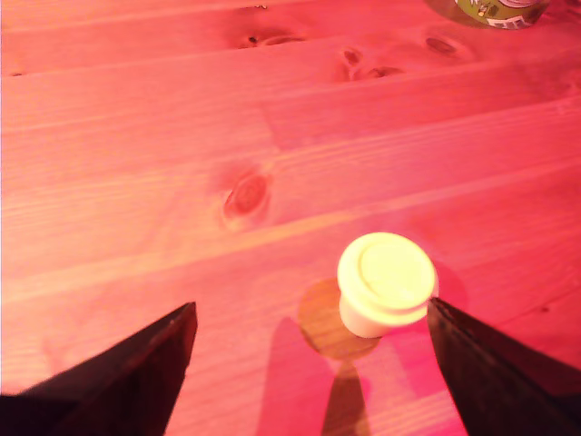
I'm checking: the spot at (32, 92) further than 14 cm from the camera?
yep
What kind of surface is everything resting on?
A wooden surface with visible knots
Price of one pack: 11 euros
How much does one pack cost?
11 euros
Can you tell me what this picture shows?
A small pale object with a wide round top stands on a reddish-lit wooden surface near two dark gripper fingers, with part of a greenish round item at the top edge.
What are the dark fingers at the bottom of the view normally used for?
Gripping and picking up objects
The little capsule located at (387, 282) is less than 30 cm from camera, true?
yep
